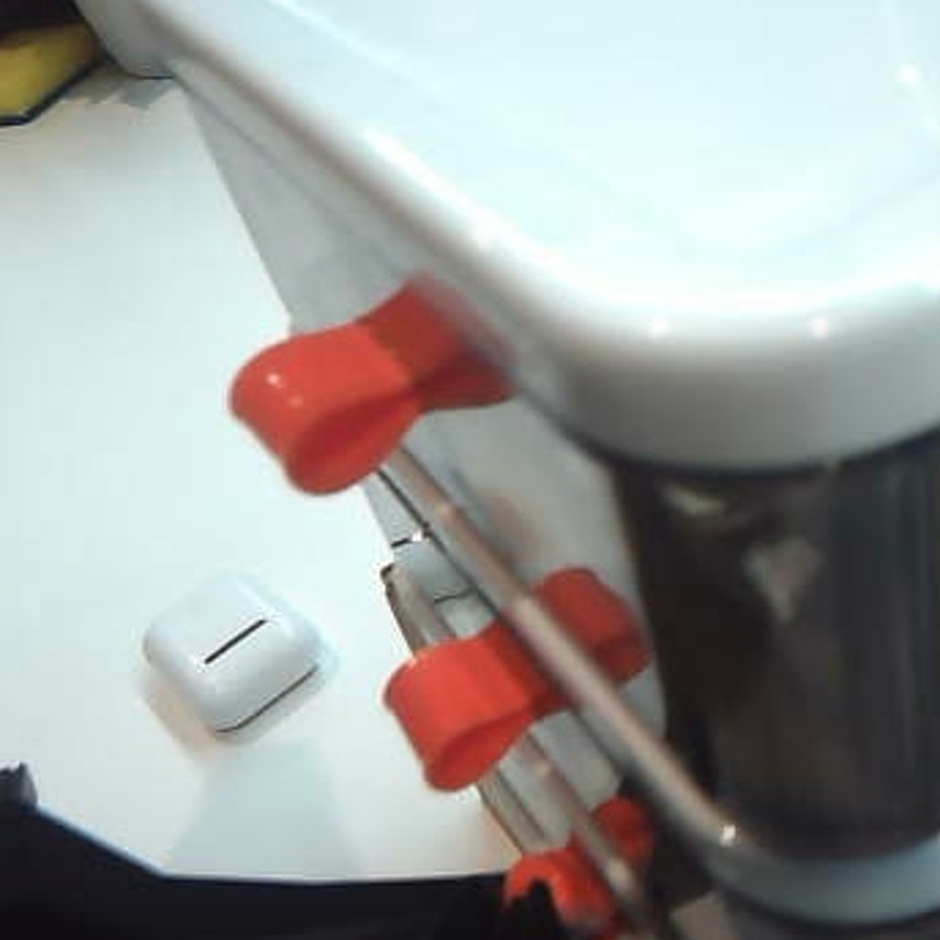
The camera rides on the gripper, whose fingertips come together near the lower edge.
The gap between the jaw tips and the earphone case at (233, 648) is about 31.6 cm.
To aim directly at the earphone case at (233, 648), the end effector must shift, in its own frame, down.
